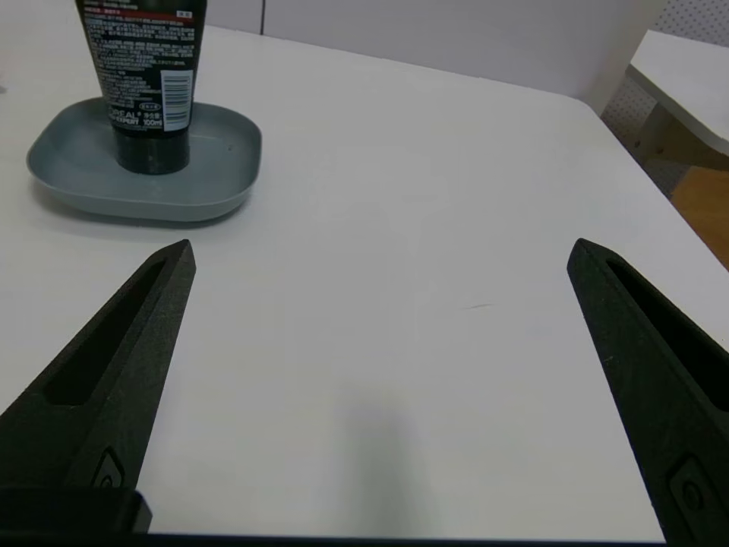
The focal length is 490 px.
**What is the true 3D distance from the spot at pixel (254,49) to the spot at pixel (159,501) (cm)?**
about 49.6cm

**Checking: how far is the spot at pixel (128,241) from my camera right now (cm)?**
about 26.9cm

**What's the z-distance of the spot at pixel (288,344) from the camera (cm)?**
about 23.8cm

